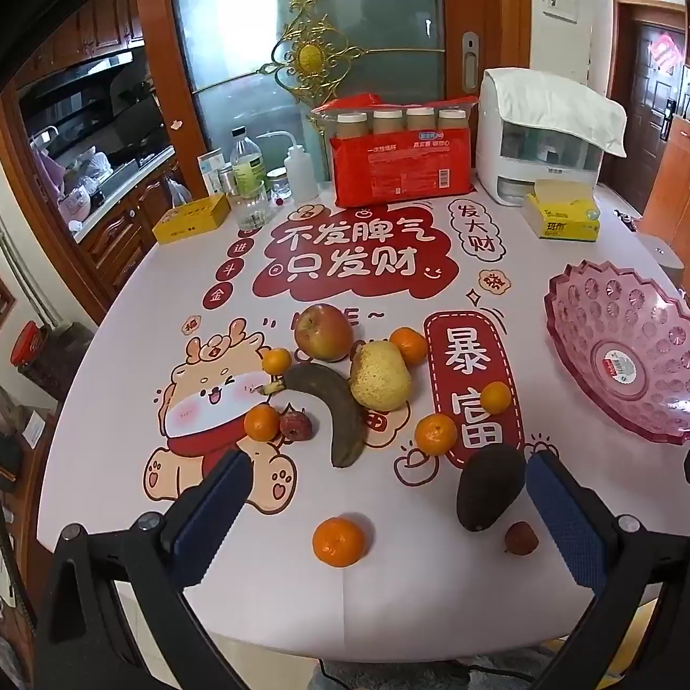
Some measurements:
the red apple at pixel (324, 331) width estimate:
7 centimetres.
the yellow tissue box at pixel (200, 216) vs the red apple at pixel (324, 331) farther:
The yellow tissue box.
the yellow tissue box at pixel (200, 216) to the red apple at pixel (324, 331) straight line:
51 centimetres.
